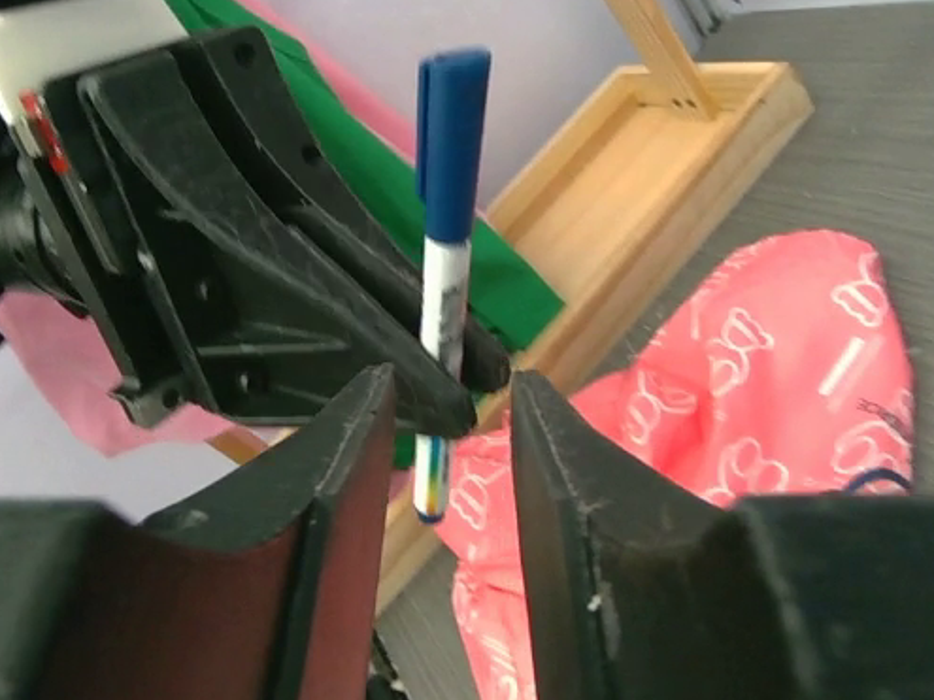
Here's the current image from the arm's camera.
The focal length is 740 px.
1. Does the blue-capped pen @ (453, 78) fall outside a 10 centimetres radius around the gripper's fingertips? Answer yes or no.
No.
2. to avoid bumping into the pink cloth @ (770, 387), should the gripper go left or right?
left
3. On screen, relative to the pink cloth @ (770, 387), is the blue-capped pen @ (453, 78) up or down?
up
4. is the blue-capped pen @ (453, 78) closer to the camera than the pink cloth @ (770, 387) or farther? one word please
closer
